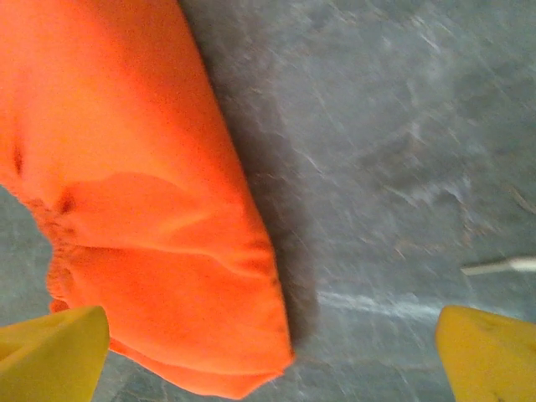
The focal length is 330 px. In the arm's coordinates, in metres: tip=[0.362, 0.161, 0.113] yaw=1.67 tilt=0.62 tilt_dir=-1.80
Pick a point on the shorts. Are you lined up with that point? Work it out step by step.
Shorts: pixel (151, 234)
Spot straight below the gripper: (373, 226)
Error right in the image ≈ -0.121 m
Error up in the image ≈ -0.016 m
Image right, in the arm's axes = (cos(yaw), sin(yaw)) = (cos(1.67), sin(1.67)) = (-0.099, 0.995)
Image up, in the arm's axes = (-sin(yaw), cos(yaw)) = (-0.995, -0.099)
Move = error right × image right + error up × image up = -0.121 × (-0.099, 0.995) + (-0.016) × (-0.995, -0.099) = (0.028, -0.119) m
Target = tip + move = (0.362, 0.161) + (0.028, -0.119) = (0.390, 0.042) m
Length of the move = √(0.028² + (-0.119)²) = 0.122 m
Lined up (within 0.02 m)? 0.122 ≥ 0.02, so no
